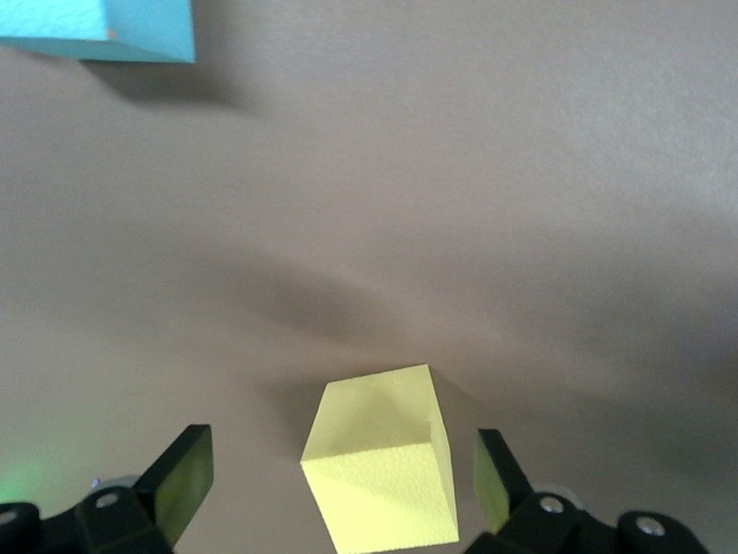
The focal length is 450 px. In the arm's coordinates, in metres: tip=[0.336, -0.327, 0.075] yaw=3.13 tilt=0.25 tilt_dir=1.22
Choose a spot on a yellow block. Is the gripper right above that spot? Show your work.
Yellow block: at (375, 462)
Going straight down, the gripper lands at: (367, 345)
Error right in the image ~ 0.009 m
Error up in the image ~ -0.025 m
Image right, in the arm's axes = (cos(yaw), sin(yaw)) = (cos(3.13), sin(3.13)) = (-1.000, 0.012)
Image up, in the arm's axes = (-sin(yaw), cos(yaw)) = (-0.012, -1.000)
Move = error right * image right + error up * image up = 0.009 * (-1.000, 0.012) + (-0.025) * (-0.012, -1.000) = (-0.009, 0.025) m
Target = tip + move = (0.336, -0.327) + (-0.009, 0.025) = (0.327, -0.302) m
Distance to move = sqrt((-0.009)**2 + 0.025**2) = 0.027 m
Lined up (within 0.02 m)? 0.027 >= 0.02, so no
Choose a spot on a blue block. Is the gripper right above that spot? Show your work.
Blue block: at (83, 29)
Going straight down, the gripper lands at: (367, 345)
Error right in the image ~ -0.085 m
Error up in the image ~ 0.145 m
Image right, in the arm's axes = (cos(yaw), sin(yaw)) = (cos(3.13), sin(3.13)) = (-1.000, 0.012)
Image up, in the arm's axes = (-sin(yaw), cos(yaw)) = (-0.012, -1.000)
Move = error right * image right + error up * image up = -0.085 * (-1.000, 0.012) + 0.145 * (-0.012, -1.000) = (0.083, -0.146) m
Target = tip + move = (0.336, -0.327) + (0.083, -0.146) = (0.419, -0.473) m
Distance to move = sqrt(0.083**2 + (-0.146)**2) = 0.168 m
Lined up (within 0.02 m)? 0.168 >= 0.02, so no
